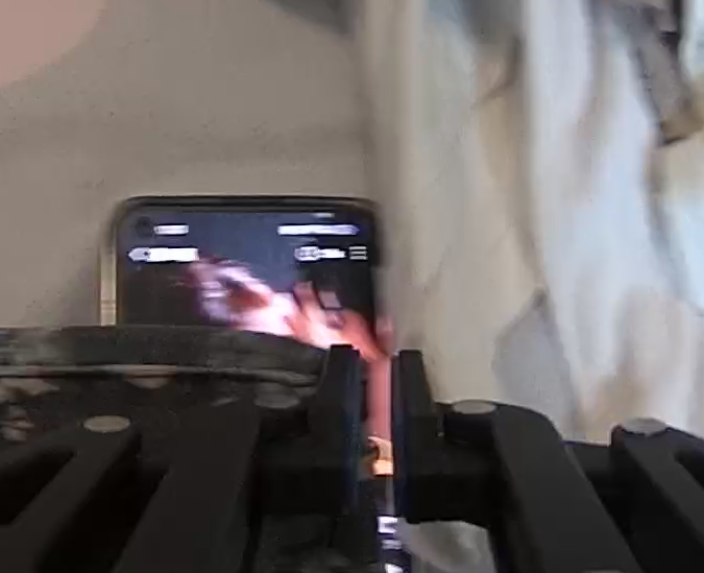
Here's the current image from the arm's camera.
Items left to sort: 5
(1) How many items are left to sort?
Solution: 5 items
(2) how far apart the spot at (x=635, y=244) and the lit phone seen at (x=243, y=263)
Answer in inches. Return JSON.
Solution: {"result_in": 4.0}
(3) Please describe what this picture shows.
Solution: A black gripper is positioned over a smartphone with a lit screen, which rests on a pale surface beside crumpled light-coloured fabric, with a dark patterned object at the lower left.
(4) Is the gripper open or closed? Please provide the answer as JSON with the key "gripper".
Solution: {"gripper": "closed"}
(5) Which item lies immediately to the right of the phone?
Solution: A crumpled, pale fabric
